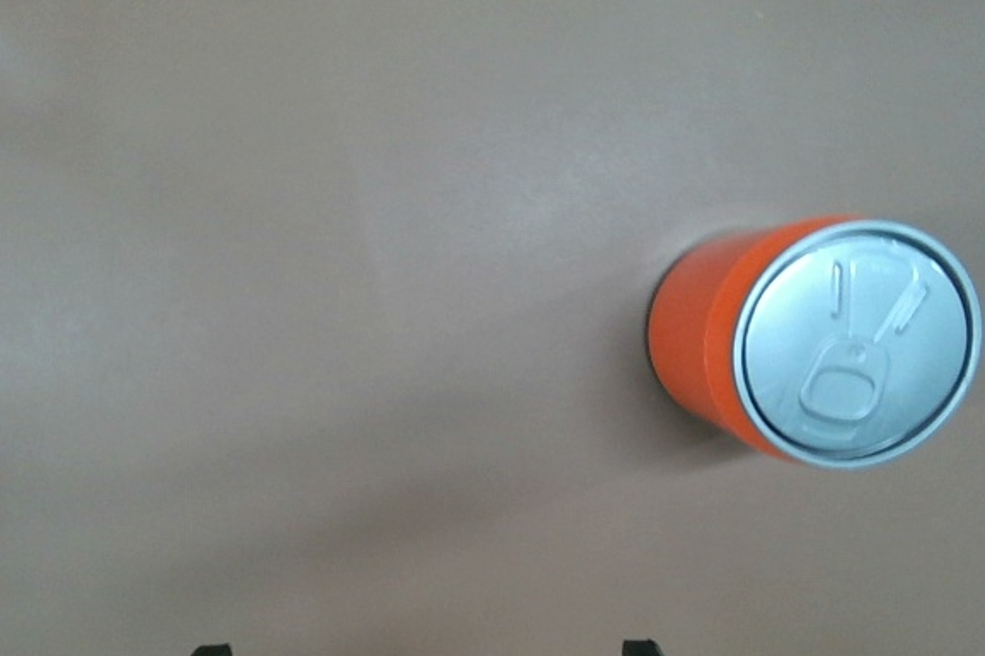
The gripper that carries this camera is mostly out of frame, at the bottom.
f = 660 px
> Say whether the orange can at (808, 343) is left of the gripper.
no
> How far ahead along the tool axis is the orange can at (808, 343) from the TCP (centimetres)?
27.9 centimetres
